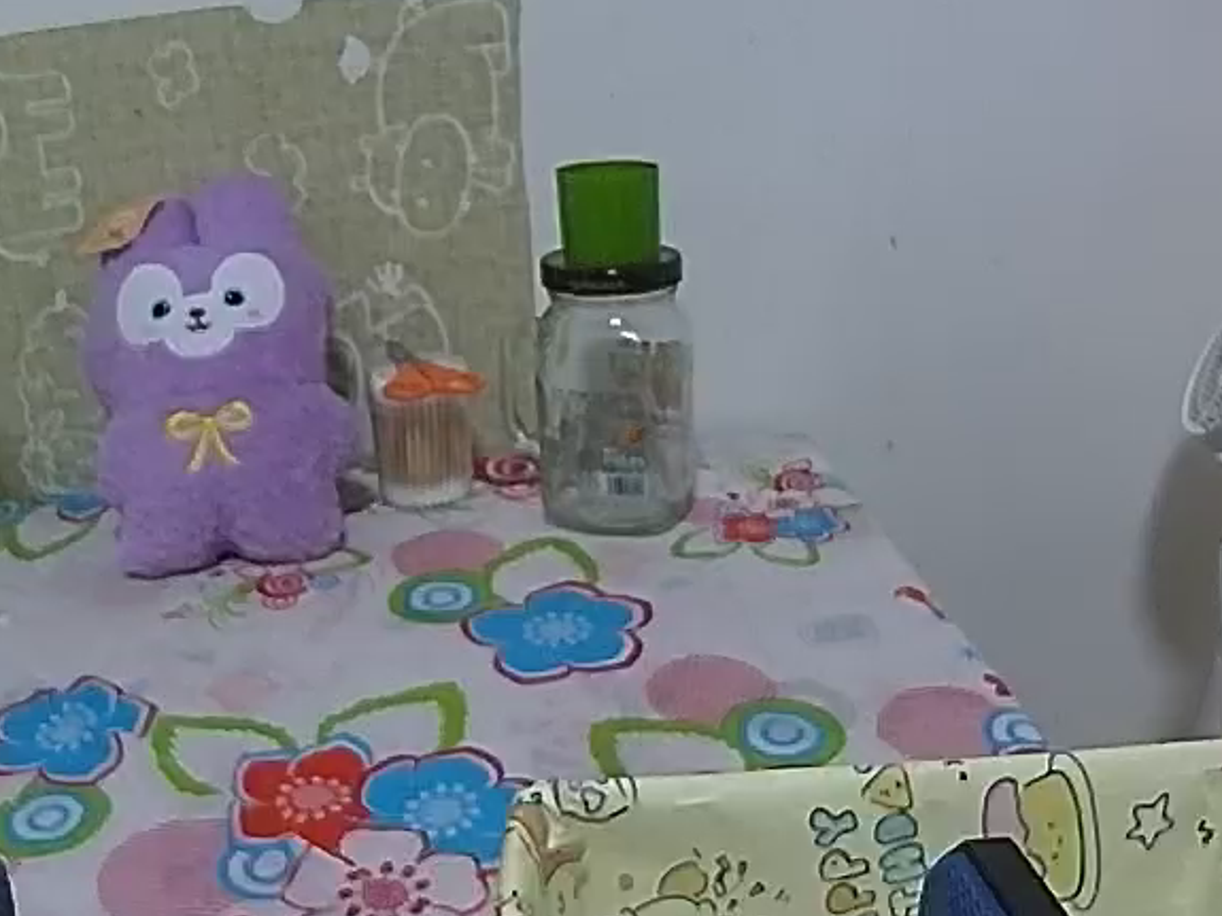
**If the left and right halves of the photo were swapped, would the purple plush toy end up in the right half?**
yes

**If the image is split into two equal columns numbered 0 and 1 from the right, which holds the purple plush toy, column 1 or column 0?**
column 1

